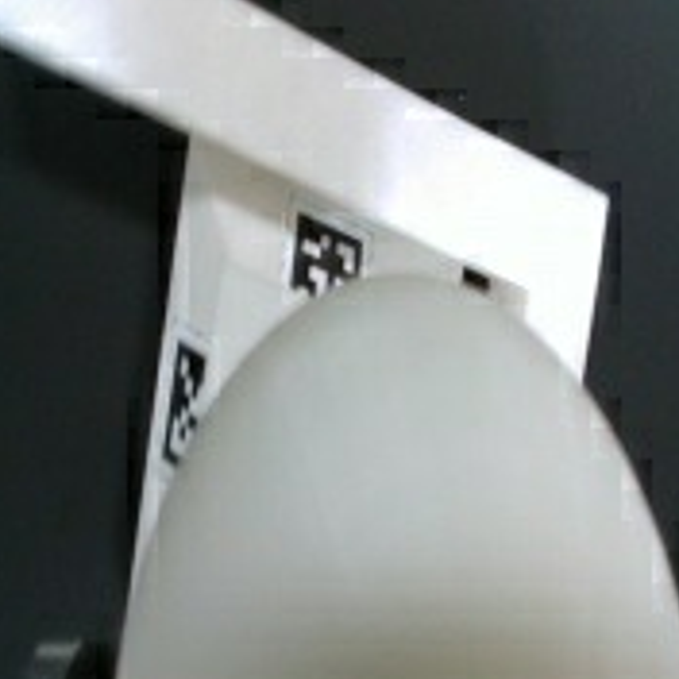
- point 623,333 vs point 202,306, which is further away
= point 623,333
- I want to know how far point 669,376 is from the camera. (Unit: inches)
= 8.3
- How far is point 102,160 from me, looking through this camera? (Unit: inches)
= 7.1
